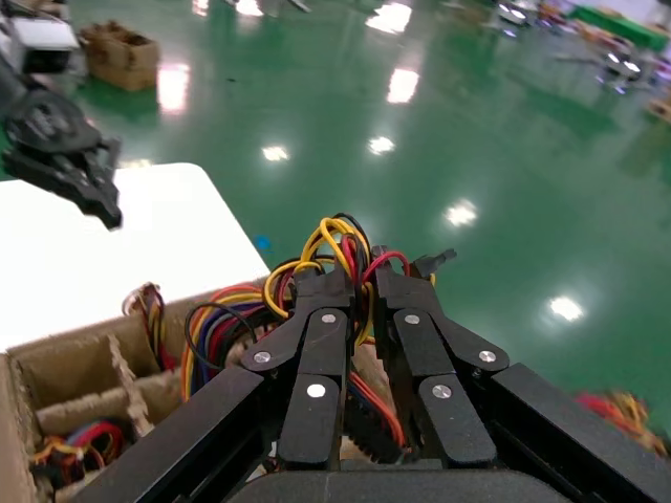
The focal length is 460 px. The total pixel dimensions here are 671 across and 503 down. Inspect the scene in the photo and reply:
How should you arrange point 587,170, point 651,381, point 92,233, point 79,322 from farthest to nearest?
point 587,170, point 651,381, point 92,233, point 79,322

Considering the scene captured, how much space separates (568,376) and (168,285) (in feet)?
5.804

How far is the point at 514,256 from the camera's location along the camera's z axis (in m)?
2.567

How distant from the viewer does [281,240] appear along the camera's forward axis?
7.496ft

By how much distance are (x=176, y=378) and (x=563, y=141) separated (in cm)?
420.0

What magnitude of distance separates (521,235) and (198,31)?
3.241 m

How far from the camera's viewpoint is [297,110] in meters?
3.365

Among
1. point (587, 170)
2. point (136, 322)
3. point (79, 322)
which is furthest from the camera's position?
point (587, 170)

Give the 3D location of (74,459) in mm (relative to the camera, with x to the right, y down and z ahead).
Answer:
(-250, 199, 430)

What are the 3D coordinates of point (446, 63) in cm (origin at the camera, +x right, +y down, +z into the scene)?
(117.3, -200.4, 488.5)

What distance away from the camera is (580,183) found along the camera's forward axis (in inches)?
135.23

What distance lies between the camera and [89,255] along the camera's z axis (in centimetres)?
96.3

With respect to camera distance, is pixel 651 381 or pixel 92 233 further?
pixel 651 381

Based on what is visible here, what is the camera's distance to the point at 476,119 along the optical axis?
3.930 meters

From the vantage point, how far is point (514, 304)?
226.3 centimetres

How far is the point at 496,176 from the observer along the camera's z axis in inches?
126.99

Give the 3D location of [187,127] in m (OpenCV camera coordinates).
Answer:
(-0.933, -0.779, 2.862)

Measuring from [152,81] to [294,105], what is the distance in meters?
0.997

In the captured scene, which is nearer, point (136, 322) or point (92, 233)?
point (136, 322)

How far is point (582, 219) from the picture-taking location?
3.040 metres

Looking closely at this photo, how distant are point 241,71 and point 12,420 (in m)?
3.621

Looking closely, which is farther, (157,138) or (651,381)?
(157,138)

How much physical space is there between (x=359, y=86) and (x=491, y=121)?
1.181m
